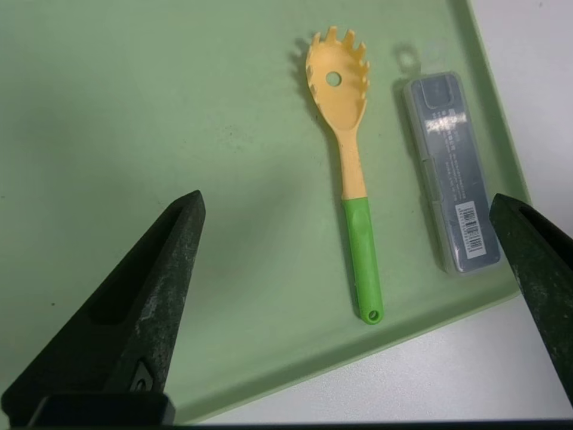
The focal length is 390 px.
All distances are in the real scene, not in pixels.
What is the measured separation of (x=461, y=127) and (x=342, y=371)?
16.8 centimetres

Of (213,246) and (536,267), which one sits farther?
(213,246)

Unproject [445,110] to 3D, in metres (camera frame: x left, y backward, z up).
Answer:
(-0.099, -0.230, 0.065)

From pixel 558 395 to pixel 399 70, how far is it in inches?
9.67

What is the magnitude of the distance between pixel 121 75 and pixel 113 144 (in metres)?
0.041

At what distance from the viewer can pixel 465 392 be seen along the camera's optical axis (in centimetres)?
24.1

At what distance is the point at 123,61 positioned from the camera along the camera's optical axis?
0.233 m

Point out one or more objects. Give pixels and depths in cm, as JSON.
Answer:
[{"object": "grey translucent case", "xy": [452, 172], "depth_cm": 22.8}, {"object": "pale green tray", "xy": [88, 120], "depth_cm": 23.0}, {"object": "pasta spoon", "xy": [351, 172], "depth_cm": 22.6}]

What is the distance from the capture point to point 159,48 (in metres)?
0.235

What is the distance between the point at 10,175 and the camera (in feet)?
0.741

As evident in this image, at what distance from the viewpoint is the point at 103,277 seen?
227mm

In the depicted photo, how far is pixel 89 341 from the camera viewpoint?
0.240 feet

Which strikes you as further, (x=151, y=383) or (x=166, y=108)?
(x=166, y=108)

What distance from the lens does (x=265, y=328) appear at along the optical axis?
23.2 centimetres

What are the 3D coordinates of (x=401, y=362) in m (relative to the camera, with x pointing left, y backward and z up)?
(-0.073, -0.239, -0.094)

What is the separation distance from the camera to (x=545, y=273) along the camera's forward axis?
0.293 ft

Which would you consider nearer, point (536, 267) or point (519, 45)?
point (536, 267)

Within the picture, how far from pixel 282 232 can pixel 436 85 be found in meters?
0.131
